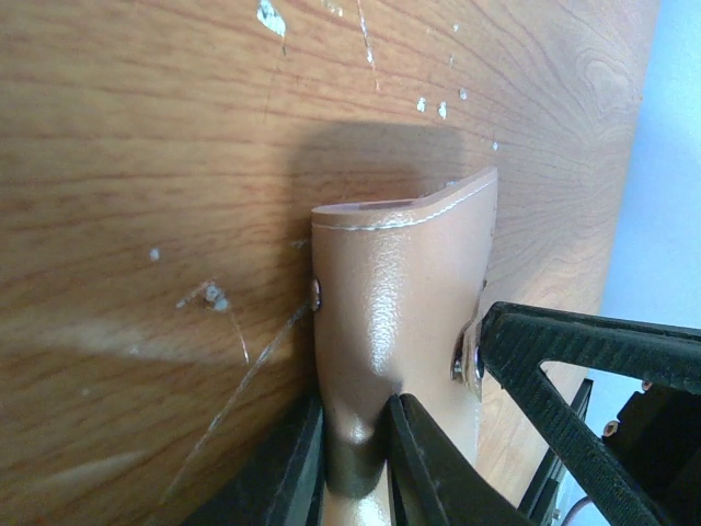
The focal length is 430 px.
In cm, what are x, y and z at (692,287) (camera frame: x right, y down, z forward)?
(41.7, 2.8, 51.1)

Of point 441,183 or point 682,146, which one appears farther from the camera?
point 682,146

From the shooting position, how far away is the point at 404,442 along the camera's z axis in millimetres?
72

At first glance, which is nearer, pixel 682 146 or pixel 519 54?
pixel 519 54

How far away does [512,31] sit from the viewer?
0.149m

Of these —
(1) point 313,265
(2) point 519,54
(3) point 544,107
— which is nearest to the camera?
(1) point 313,265

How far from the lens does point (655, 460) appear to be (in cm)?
12.8

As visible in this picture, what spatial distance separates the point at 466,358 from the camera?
12.2 cm

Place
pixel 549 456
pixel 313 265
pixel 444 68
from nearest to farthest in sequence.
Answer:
1. pixel 313 265
2. pixel 444 68
3. pixel 549 456

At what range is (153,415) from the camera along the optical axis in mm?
66

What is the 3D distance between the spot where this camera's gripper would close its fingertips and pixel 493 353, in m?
0.049

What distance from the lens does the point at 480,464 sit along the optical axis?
225mm

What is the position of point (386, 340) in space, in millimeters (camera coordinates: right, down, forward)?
(7, 14, 81)

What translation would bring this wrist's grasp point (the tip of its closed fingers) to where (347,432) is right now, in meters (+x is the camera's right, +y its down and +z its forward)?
(-0.001, -0.002, -0.011)

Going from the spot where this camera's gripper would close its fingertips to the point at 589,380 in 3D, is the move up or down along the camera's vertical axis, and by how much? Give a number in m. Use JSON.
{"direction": "down", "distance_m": 0.127}

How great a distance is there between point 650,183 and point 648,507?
0.528 metres

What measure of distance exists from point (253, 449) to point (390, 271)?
4.5 cm

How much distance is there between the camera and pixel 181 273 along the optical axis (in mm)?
66

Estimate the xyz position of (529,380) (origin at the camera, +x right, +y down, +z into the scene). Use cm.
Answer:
(5.0, 3.2, 11.8)

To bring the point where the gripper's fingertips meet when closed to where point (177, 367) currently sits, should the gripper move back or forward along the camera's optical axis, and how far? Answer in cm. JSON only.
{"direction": "back", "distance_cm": 2.7}

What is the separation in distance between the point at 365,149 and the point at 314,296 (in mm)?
35

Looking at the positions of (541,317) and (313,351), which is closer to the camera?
(313,351)

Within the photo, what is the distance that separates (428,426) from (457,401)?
0.172 ft

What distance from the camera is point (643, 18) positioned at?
1.209 ft

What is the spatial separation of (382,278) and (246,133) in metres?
0.034

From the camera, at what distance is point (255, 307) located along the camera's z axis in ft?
0.258

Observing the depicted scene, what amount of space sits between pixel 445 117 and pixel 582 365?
7.8 centimetres
